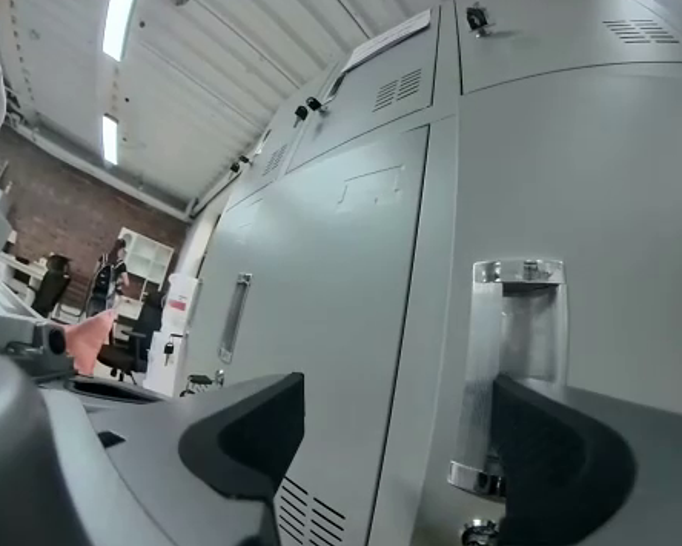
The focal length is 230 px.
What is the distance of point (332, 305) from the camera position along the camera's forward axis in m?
0.17

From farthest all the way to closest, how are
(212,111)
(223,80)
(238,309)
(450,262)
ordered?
(212,111)
(223,80)
(238,309)
(450,262)

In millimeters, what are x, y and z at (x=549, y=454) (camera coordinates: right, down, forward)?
(53, 52, 38)

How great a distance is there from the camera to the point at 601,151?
66 millimetres

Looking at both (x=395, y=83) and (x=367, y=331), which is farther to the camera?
(x=395, y=83)

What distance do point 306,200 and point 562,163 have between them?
245mm

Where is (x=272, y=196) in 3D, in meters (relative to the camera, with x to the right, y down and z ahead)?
(-0.109, -0.117, 0.355)

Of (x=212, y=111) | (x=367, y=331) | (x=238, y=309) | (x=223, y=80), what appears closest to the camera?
(x=367, y=331)

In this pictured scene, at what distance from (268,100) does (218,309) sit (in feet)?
6.99

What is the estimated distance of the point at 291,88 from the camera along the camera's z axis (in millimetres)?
1597

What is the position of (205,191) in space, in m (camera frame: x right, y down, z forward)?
(-2.284, -1.293, 3.600)

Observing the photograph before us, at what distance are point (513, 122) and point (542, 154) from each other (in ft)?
0.13

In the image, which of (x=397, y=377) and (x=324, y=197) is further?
(x=324, y=197)

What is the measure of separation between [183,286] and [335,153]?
1.85 m

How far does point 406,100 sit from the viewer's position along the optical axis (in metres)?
0.21

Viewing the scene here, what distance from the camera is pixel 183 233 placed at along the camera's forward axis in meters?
4.04

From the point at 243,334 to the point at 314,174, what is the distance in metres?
0.21

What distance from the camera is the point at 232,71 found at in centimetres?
149.6

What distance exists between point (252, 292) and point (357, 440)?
0.21 m

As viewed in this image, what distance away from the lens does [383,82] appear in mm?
264

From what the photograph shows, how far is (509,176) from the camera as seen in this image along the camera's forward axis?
4.16 inches

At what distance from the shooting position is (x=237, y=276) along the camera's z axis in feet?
1.11
